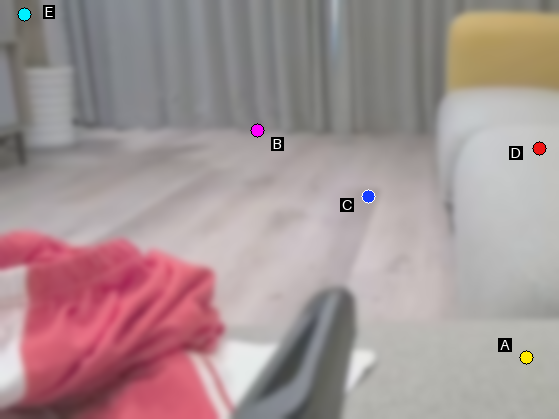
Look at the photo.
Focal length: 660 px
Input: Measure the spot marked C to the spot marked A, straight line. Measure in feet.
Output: 6.5 feet
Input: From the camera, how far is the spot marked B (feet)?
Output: 12.8 feet
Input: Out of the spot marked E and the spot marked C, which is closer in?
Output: the spot marked C
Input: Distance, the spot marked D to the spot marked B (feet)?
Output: 9.1 feet
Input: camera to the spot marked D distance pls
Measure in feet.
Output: 4.0 feet
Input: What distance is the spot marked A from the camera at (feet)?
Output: 1.3 feet
